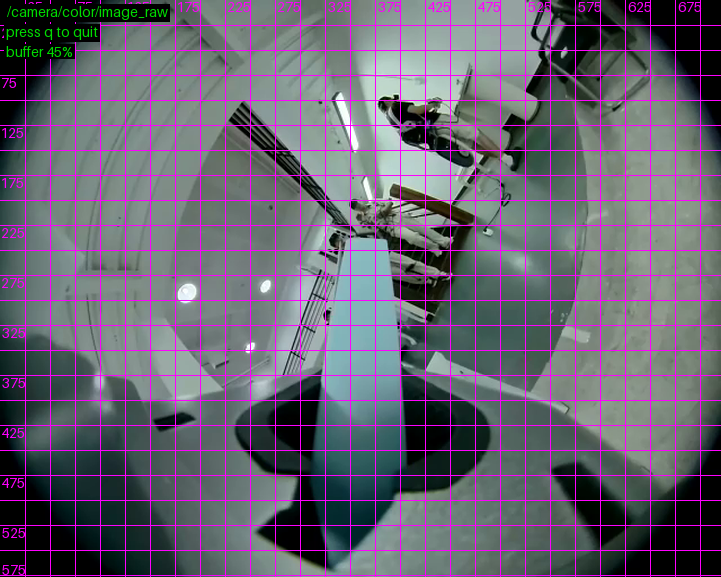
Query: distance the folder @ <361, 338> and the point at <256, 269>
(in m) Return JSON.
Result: {"answer_m": 7.42}
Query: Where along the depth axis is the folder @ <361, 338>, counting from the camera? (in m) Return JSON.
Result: {"answer_m": 0.09}
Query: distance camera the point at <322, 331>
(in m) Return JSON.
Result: {"answer_m": 6.79}
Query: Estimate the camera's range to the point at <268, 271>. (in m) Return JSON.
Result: {"answer_m": 6.74}
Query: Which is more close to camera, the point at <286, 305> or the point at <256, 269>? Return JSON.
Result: {"answer": "point at <256, 269>"}
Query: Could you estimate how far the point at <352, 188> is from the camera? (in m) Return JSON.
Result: {"answer_m": 3.75}
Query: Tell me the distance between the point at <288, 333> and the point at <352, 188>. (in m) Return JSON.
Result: {"answer_m": 6.40}
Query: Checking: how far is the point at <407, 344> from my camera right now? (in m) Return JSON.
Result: {"answer_m": 2.90}
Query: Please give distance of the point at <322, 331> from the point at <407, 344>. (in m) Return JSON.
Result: {"answer_m": 4.70}
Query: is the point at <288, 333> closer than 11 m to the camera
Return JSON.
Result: {"answer": true}
